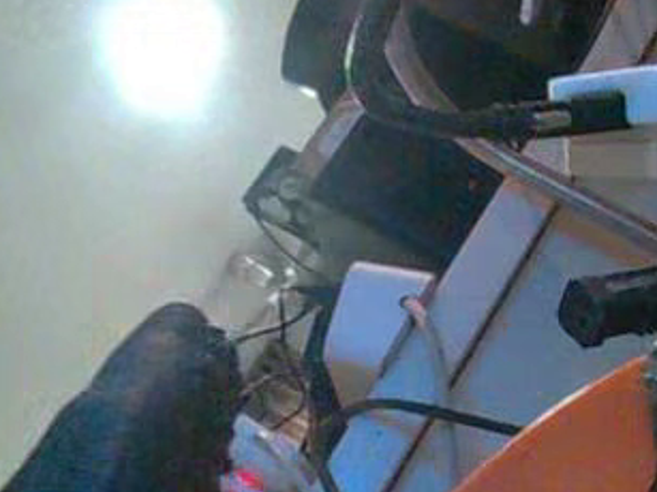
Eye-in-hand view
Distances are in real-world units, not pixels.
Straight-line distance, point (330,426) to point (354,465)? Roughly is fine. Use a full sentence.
Taking depth into account, point (330,426) and point (354,465) are 30 mm apart.

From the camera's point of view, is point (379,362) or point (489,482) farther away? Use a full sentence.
Of point (489,482) and point (379,362), the one with the larger depth is point (379,362).

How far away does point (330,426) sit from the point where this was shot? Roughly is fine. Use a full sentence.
Seen from the camera, point (330,426) lies at a depth of 517 mm.

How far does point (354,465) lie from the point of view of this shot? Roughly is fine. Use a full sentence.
The camera sees point (354,465) at a depth of 498 mm.

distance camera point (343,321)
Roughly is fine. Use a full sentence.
Measured from the camera, point (343,321) is 516 mm away.

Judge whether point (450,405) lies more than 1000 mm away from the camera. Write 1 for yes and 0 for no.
0

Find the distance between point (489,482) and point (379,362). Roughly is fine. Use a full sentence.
In the real scene, point (489,482) and point (379,362) are separated by 234 mm, point to point.

